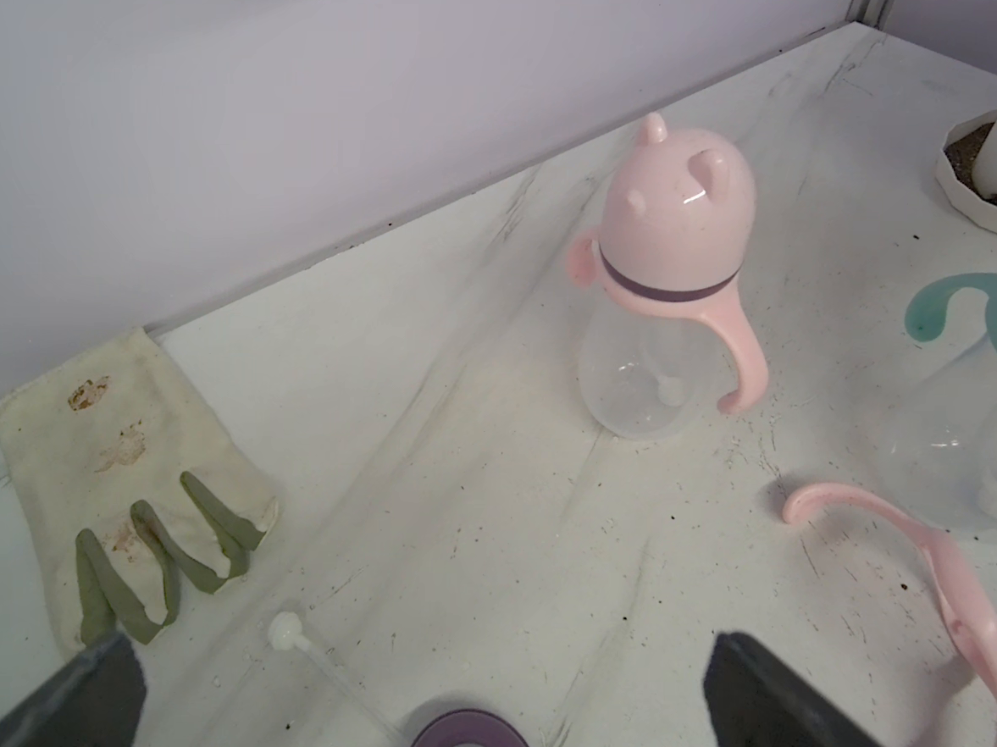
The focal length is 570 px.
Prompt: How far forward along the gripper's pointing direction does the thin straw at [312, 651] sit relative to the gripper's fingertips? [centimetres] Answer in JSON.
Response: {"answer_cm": 15.1}

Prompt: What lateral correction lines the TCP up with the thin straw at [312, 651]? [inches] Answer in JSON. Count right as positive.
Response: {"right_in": -2.7}

